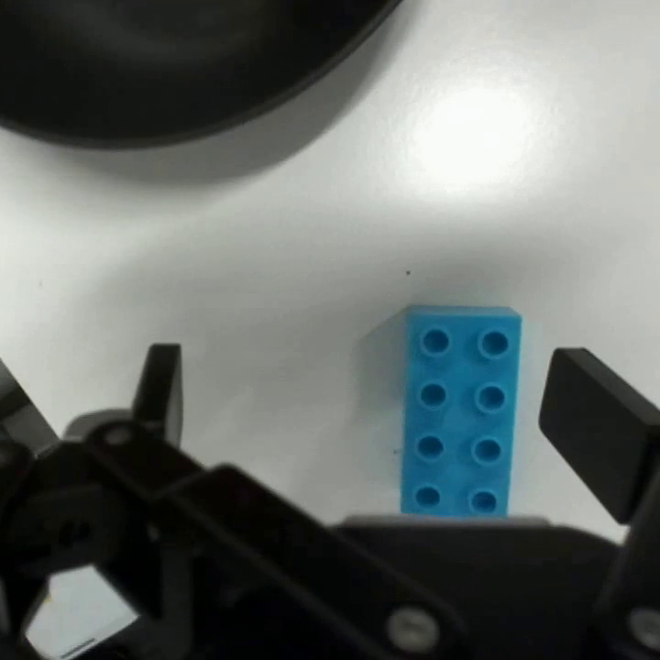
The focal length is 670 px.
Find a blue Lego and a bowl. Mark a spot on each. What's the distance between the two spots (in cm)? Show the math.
Blue Lego: pixel (460, 412), depth ≈ 20.3 cm
Bowl: pixel (126, 102), depth ≈ 18.9 cm
Difference across the image ≈ 13.3 cm
Depth difference = 20.3 - 18.9 = 1.4 cm
Total distance = √(difference across the image² + depth difference²) = √(13.3² + 1.4²) = 13.4 cm
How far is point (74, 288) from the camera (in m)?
0.246
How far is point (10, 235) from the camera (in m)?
0.249
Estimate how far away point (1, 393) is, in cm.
102.1
